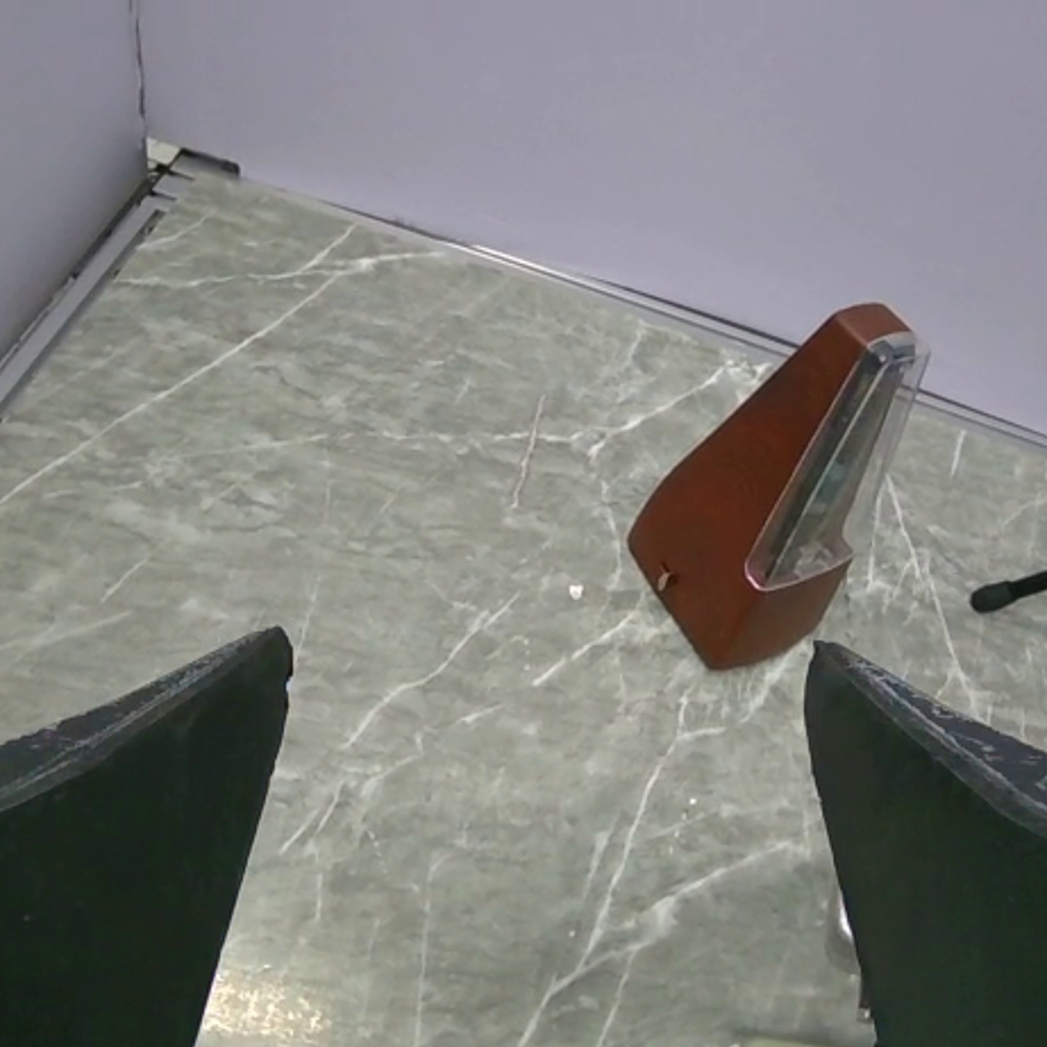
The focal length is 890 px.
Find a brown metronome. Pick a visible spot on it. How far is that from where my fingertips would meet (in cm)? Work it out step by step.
Where the fingertips would meet: pixel (545, 656), depth: about 14.9 cm
Brown metronome: pixel (736, 539), depth: about 47.0 cm
Ahead = object depth - fingertip depth = 47.0 - 14.9 = 32.1 cm
Right of the fingertips: about 8.8 cm
Down from the fingertips: about -2.4 cm
Distance = sqrt(ahead^2 + right^2 + down^2) = sqrt(32.1^2 + 8.8^2 + (-2.4)^2) = 33.4 cm
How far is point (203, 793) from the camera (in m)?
0.12
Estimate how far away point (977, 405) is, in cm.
76.1
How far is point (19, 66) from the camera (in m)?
0.48
